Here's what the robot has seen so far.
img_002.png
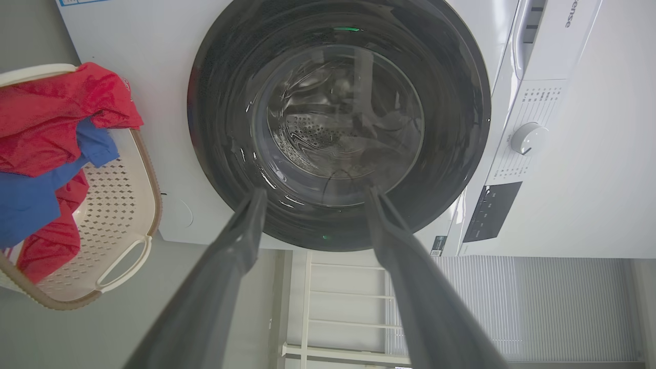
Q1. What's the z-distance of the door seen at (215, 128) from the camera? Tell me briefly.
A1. 42.6 cm.

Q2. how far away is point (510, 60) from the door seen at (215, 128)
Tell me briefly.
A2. approx 47.7 cm

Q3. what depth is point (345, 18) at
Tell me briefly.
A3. Somewhere near 33.7 cm.

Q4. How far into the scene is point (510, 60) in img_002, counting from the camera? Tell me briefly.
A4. The camera is 36.4 cm from point (510, 60) in img_002.

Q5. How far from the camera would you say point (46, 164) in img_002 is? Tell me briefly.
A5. 33.3 cm from the camera.

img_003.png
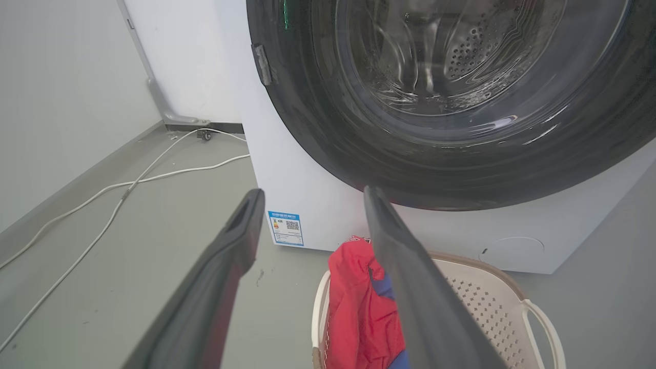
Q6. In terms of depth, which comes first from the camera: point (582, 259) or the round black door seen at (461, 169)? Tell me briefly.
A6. Going with the round black door seen at (461, 169).

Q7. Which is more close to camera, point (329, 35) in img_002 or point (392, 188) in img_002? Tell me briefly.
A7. The nearer one is point (329, 35) in img_002.

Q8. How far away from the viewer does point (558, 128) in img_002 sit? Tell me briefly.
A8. Looks like 43.3 cm.

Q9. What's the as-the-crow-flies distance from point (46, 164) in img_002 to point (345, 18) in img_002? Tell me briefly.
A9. Approximately 46.5 cm.

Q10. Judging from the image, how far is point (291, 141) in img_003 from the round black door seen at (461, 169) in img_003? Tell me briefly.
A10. Approximately 25.9 cm.

